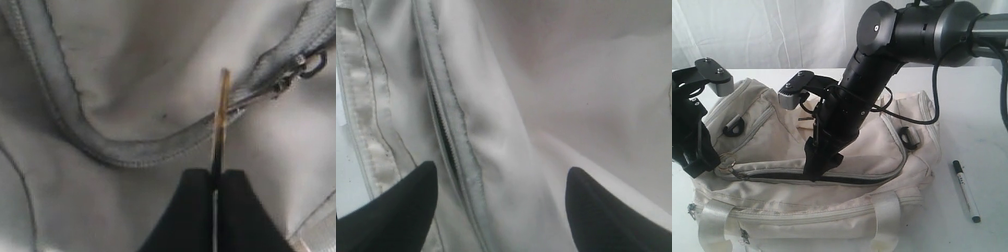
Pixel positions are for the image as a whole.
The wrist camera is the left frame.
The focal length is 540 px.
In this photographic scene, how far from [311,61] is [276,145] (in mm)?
29

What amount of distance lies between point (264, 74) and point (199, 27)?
0.127 ft

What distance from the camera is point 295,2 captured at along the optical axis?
155 millimetres

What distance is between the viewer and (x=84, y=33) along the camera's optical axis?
0.17 metres

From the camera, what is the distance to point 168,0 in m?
0.19

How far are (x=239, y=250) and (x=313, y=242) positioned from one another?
82 mm

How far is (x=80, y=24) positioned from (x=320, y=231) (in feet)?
0.32

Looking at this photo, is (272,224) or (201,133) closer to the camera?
(272,224)

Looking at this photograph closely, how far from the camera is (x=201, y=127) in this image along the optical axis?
176 millimetres

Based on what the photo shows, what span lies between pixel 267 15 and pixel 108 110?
0.198 ft

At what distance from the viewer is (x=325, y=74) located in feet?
0.55

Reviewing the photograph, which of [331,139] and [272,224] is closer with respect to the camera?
[272,224]

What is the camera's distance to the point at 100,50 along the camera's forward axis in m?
0.18

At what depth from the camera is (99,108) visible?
178mm

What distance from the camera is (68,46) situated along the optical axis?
0.571 ft

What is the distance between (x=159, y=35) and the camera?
188 millimetres

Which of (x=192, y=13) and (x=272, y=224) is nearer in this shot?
(x=272, y=224)

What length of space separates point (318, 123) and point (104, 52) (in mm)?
73

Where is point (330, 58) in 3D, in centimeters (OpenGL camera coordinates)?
(5.2, 2.1, -16.7)

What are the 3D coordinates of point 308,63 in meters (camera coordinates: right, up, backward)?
(0.044, 0.019, -0.163)

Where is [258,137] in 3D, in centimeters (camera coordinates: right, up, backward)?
(3.0, -0.4, -17.7)
